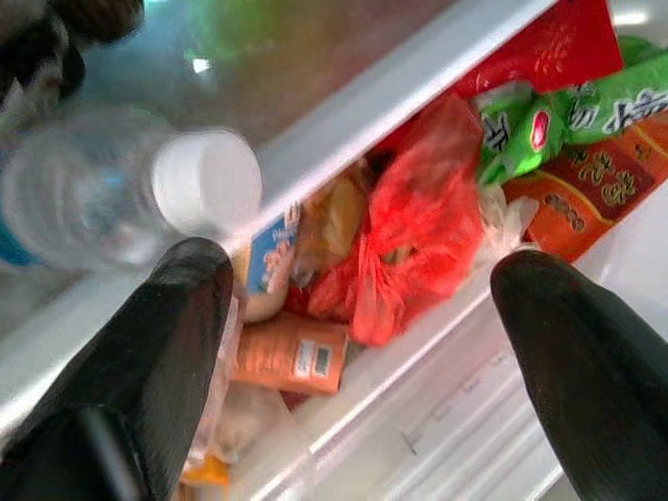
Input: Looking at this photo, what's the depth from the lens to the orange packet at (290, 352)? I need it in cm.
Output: Approximately 30.1 cm
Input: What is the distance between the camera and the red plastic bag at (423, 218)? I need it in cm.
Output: Approximately 27.7 cm
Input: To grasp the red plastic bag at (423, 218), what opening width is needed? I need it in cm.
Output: Approximately 8.2 cm
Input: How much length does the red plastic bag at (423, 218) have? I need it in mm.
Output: Approximately 170 mm
